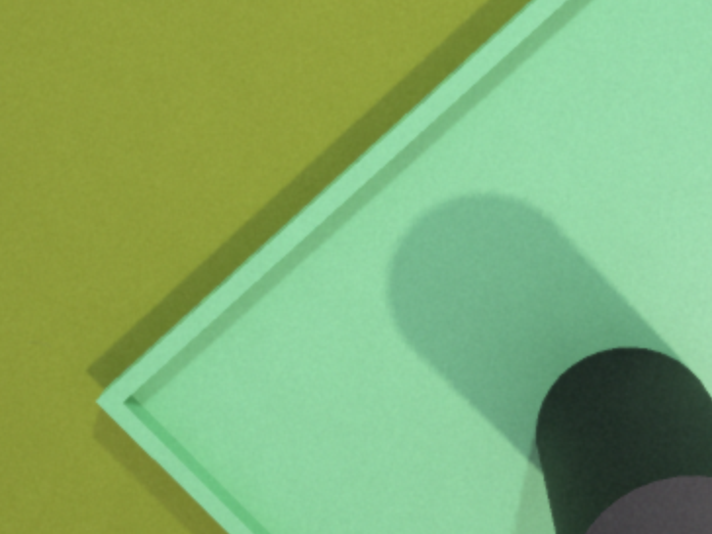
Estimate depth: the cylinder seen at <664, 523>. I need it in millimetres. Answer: approx. 259 mm
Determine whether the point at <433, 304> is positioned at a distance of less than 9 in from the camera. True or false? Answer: false
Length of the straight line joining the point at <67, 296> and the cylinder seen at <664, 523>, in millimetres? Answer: approx. 178 mm
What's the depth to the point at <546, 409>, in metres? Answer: approx. 0.337 m
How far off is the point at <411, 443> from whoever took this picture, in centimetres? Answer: approx. 35.1 cm
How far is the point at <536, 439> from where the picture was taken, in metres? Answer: approx. 0.345 m
